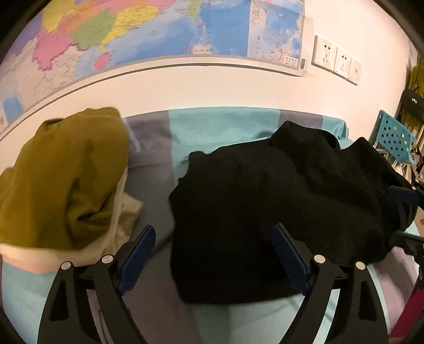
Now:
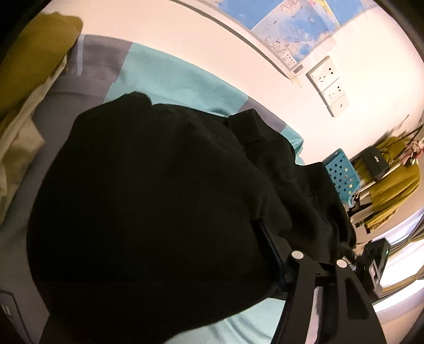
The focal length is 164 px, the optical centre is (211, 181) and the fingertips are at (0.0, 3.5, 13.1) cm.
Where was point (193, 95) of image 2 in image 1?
[235, 130]
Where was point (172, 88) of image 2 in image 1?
[215, 133]
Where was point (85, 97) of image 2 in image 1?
[156, 166]
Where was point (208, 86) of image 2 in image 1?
[243, 117]
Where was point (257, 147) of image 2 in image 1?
[302, 154]
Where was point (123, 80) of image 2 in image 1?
[177, 142]
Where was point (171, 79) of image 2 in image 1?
[211, 127]
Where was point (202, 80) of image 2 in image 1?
[236, 115]
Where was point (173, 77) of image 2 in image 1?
[213, 124]
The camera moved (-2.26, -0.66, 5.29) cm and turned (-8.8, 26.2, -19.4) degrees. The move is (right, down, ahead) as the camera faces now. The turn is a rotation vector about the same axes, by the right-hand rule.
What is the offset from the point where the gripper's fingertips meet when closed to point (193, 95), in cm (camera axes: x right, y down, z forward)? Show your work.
Same point in image 1: (235, 130)
Lens distortion: too large to triangulate
Depth by eye ≈ 27.0 cm
Right of the camera ≈ -3.4 cm
Down from the camera ≈ -15.8 cm
From the fingertips = (right, down, depth) − fingertips = (-3.4, -15.8, 27.0) − (0.0, 3.5, 13.1) = (-3.4, -19.3, 13.9) cm
Would closing now pinch that exact spot? no
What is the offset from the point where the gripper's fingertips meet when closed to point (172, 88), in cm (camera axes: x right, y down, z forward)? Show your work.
Same point in image 1: (215, 133)
Lens distortion: too large to triangulate
Depth by eye ≈ 24.4 cm
Right of the camera ≈ -6.7 cm
Down from the camera ≈ -16.0 cm
From the fingertips = (right, down, depth) − fingertips = (-6.7, -16.0, 24.4) − (0.0, 3.5, 13.1) = (-6.7, -19.5, 11.3) cm
Would closing now pinch that exact spot? no
